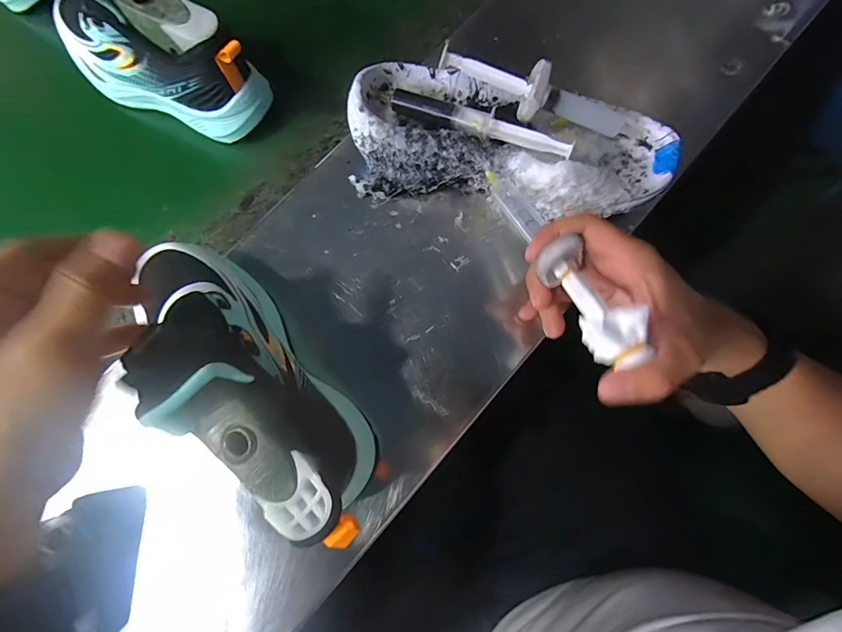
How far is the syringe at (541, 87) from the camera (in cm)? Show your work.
Edges: (442, 54), (625, 124)
True size ~ 14.2 cm
Size in the image = sqrt((625 - 442)**2 + (124 - 54)**2) = 196 px
Focal length ~ 390 px
Distance = focal length * true size / size in the image = 390 * 14.2 / 196 = 28.3 cm
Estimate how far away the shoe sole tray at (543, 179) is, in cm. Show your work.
Edges: (347, 125), (677, 169)
True size ~ 25.8 cm
Size in the image = sqrt((677 - 347)**2 + (169 - 125)**2) = 333 px
Distance = focal length * true size / size in the image = 390 * 25.8 / 333 = 30.2 cm
